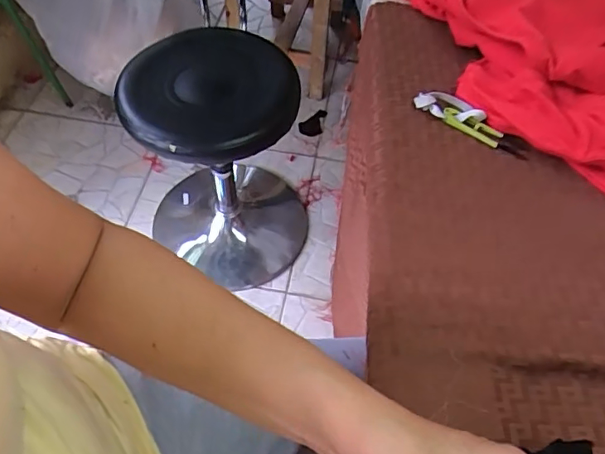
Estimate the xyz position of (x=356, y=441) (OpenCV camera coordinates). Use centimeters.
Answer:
(2.5, 10.1, 24.1)

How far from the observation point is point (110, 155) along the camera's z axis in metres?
1.429

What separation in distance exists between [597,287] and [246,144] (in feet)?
1.815

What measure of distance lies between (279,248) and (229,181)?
0.787ft

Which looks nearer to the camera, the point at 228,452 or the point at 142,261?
the point at 142,261

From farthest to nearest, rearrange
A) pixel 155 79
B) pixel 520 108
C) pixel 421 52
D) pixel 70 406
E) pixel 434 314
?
pixel 155 79 → pixel 421 52 → pixel 520 108 → pixel 434 314 → pixel 70 406

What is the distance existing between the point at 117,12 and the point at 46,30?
229mm

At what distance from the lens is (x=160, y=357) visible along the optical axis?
1.023ft

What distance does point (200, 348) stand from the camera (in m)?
0.294

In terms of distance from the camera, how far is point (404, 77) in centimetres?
60.4

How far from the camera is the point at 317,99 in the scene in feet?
5.030

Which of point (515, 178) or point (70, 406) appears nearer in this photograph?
point (70, 406)

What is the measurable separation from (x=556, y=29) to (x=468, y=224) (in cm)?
24.5

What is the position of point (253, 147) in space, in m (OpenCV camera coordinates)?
(-0.082, -0.132, 0.850)

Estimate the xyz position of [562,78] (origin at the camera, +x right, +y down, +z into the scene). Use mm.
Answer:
(265, -152, 524)

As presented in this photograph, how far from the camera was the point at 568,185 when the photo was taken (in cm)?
53.4

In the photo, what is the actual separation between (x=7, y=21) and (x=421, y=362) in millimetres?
1551

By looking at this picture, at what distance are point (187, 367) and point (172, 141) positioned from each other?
0.586m

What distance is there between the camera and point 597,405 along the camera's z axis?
0.417 metres

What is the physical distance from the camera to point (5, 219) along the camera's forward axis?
0.888ft

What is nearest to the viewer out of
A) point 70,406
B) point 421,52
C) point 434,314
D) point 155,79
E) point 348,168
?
point 70,406

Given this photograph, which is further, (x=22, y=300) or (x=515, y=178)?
(x=515, y=178)

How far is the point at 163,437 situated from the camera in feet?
1.523
